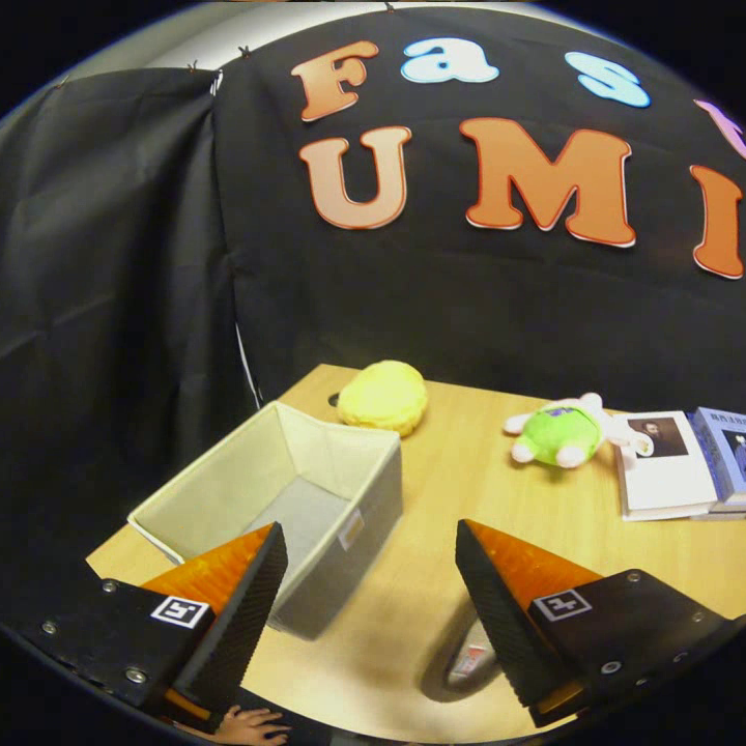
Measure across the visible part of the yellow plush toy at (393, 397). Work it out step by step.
Actual size ≈ 14.8 cm
Opposite edges: (344, 387), (427, 404)
Size in pixels = √((427 − 344)² + (404 − 387)²) = 85 px
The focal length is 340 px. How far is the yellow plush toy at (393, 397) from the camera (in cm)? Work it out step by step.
Depth = focal length × actual size ÷ size in pixels = 340 × 14.8 ÷ 85 = 59.2 cm
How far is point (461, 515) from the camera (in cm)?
43.9
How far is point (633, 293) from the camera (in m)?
0.519
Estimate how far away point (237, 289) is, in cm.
95.5
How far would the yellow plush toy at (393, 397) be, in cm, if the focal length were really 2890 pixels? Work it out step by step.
Depth = focal length × actual size ÷ size in pixels = 2890 × 14.8 ÷ 85 = 503.2 cm
